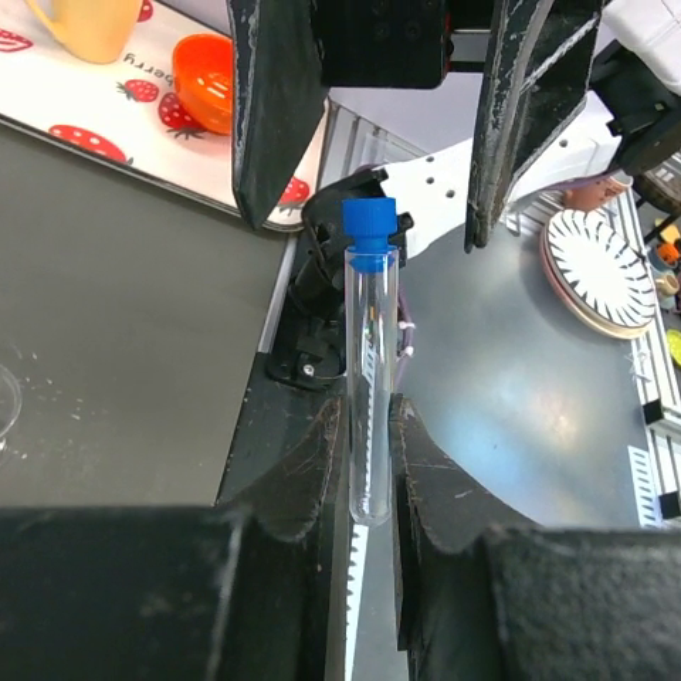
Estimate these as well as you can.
the test tube camera distance: 0.127 meters
width (the test tube): 0.012 meters
object length the test tube: 0.082 meters
the yellow mug located at (x=94, y=29) to the strawberry tray located at (x=115, y=114) straight line: 0.078 meters
